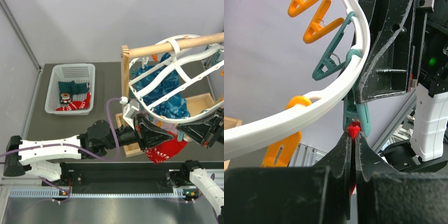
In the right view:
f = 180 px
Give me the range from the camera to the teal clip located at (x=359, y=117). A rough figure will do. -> 6 in
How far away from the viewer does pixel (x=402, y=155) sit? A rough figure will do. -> 16 in
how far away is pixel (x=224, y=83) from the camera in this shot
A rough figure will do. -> 24 in
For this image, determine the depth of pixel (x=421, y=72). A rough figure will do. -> 12 in
